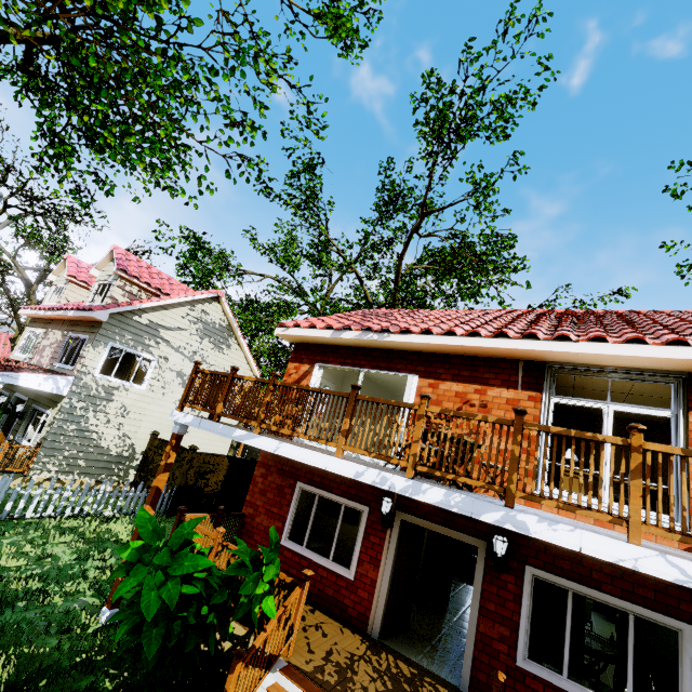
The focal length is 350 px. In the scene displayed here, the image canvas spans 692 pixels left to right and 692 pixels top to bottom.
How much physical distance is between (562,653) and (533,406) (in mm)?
3805

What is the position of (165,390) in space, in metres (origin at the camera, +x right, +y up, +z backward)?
(-8.01, -2.00, -15.39)

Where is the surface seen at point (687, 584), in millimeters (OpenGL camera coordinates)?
(2835, -1981, -2875)

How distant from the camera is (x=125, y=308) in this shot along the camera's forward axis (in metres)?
13.5

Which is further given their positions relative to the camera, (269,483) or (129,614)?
(269,483)

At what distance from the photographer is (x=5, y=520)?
29.4 feet

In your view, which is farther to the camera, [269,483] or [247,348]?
[247,348]

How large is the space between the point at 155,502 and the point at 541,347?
785 cm

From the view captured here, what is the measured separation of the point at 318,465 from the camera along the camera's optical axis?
16.4ft

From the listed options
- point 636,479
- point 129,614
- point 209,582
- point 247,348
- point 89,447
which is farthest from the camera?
point 247,348

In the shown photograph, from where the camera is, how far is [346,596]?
6.99 metres

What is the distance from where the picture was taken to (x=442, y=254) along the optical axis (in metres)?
20.2

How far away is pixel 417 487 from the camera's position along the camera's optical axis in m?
4.20

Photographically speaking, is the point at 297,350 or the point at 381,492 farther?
the point at 297,350

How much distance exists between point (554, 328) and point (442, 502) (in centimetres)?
538

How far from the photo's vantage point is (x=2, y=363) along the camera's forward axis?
518 inches

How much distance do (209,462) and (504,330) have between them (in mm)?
12256

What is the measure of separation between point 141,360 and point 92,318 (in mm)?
2445

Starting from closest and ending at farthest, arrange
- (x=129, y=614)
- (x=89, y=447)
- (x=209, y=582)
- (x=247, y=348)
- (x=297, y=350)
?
(x=129, y=614)
(x=209, y=582)
(x=297, y=350)
(x=89, y=447)
(x=247, y=348)

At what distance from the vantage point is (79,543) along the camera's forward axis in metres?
8.74

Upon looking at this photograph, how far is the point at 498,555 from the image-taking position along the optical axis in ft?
19.0

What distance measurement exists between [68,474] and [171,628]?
442 inches

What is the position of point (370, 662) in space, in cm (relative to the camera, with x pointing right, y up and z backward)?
(40, -519, -568)
